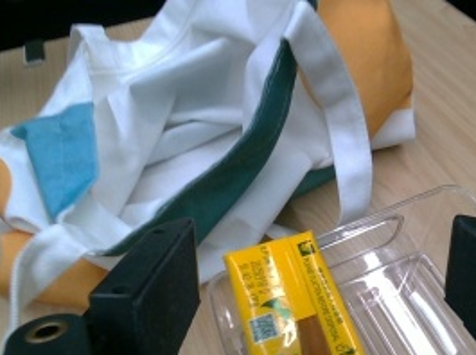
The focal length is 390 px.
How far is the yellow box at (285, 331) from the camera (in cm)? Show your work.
True size ≈ 3.9 cm
Opposite edges: (247, 341), (349, 315)
Apparent size = √((349 − 247)² + (341 − 315)²) = 105 px
Distance from the camera = focal length × true size ÷ apparent size = 390 × 3.9 ÷ 105 = 14.5 cm
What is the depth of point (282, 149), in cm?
26.9
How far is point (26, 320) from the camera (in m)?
0.266
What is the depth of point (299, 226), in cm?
31.2
